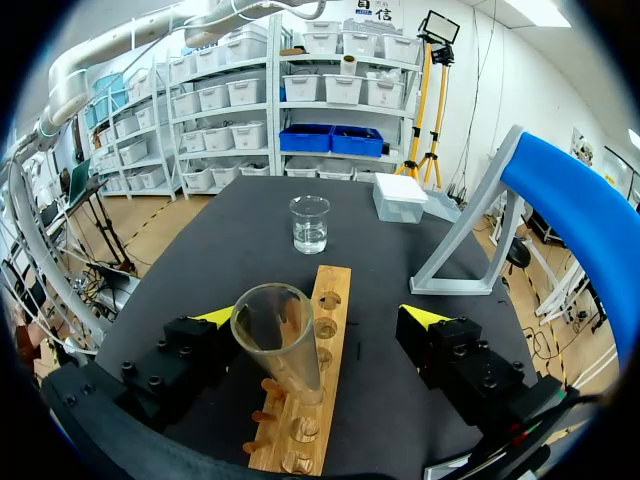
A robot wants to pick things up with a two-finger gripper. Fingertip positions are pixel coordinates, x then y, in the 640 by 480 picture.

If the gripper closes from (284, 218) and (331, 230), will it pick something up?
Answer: Yes

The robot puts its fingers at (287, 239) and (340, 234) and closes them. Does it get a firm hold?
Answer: No

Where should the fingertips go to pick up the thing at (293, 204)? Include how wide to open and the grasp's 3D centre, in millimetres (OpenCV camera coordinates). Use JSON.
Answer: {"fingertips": [[284, 221], [335, 220]], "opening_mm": 86, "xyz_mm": [-23, -20, 353]}

